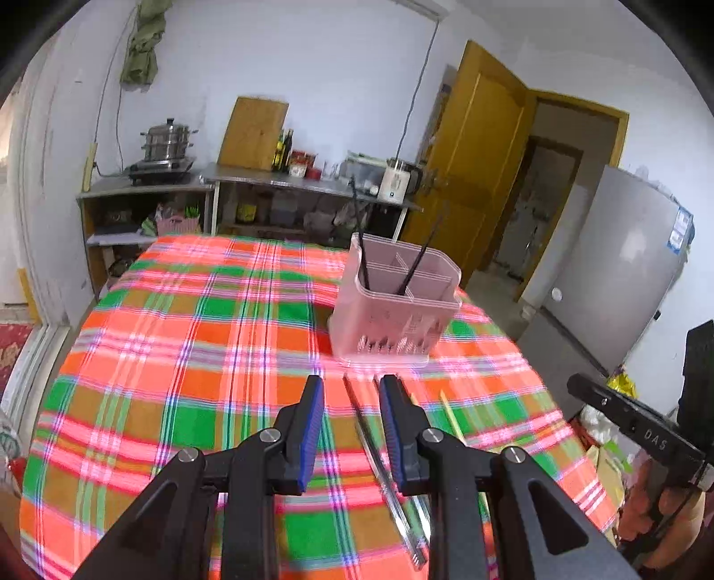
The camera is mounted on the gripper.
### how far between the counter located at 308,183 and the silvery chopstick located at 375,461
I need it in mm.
1364

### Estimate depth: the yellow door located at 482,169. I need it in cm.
157.2

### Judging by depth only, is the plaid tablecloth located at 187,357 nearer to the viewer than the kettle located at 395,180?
Yes

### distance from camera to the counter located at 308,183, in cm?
130.6

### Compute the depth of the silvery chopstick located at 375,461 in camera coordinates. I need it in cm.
25.2

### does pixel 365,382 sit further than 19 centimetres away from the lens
Yes

